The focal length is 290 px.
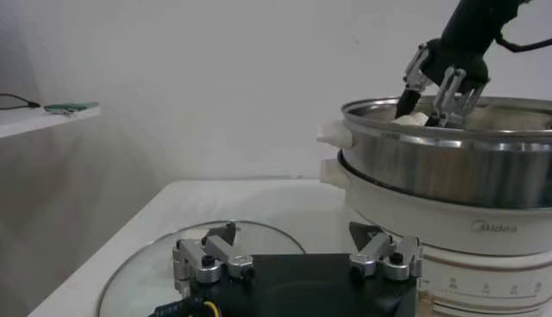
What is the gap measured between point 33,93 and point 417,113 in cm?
86.4

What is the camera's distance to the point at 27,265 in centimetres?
87.0

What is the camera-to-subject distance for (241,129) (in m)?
0.708

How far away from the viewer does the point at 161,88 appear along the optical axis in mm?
681

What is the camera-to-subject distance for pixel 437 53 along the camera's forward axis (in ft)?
1.115

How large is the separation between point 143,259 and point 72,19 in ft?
1.878

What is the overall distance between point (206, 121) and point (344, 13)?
1.314ft

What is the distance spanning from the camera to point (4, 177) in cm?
76.8

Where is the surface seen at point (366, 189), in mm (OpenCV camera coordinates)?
(108, 32, 337)

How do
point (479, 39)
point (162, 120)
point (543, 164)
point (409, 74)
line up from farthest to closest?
point (162, 120), point (409, 74), point (479, 39), point (543, 164)

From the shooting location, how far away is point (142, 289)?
383 mm

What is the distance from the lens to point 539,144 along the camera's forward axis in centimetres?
24.1

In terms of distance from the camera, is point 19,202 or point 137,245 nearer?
point 137,245

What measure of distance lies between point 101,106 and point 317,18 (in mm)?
559

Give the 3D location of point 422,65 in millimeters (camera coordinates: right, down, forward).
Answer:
(187, -125, 362)

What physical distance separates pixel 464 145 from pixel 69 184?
0.905 m

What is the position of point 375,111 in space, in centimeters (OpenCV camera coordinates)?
(16.8, -8.7, 47.9)

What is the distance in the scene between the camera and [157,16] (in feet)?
2.062

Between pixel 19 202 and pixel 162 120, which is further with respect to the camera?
pixel 19 202

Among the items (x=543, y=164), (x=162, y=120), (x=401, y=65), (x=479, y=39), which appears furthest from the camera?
(x=162, y=120)

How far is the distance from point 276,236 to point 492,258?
29.6 cm

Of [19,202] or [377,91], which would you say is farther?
[19,202]

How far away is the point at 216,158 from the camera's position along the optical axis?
736mm
